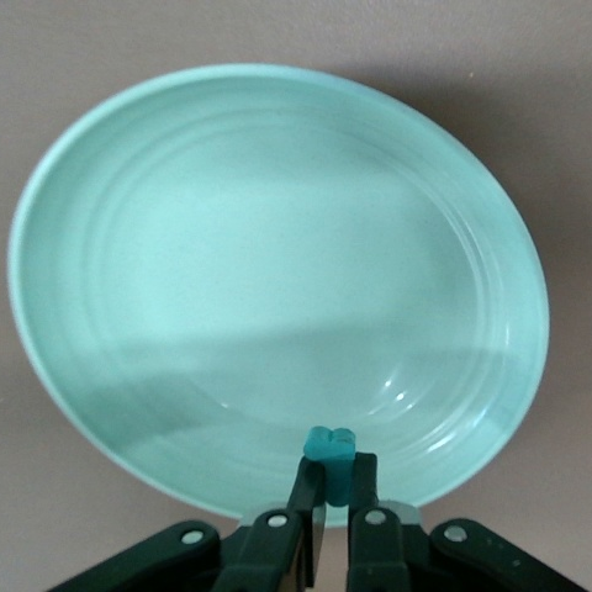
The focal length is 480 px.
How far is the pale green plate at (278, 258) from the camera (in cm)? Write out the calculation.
Actual span ≈ 18.8 cm
Edges: (13, 309), (540, 268)
Apparent span = sqrt((540 - 13)^2 + (309 - 268)^2) = 529 px
Distance from the camera = focal length * actual span / apparent span = 480 * 18.8 / 529 = 17.1 cm
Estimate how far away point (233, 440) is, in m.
0.225
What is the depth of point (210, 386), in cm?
21.4
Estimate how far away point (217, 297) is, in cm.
19.3
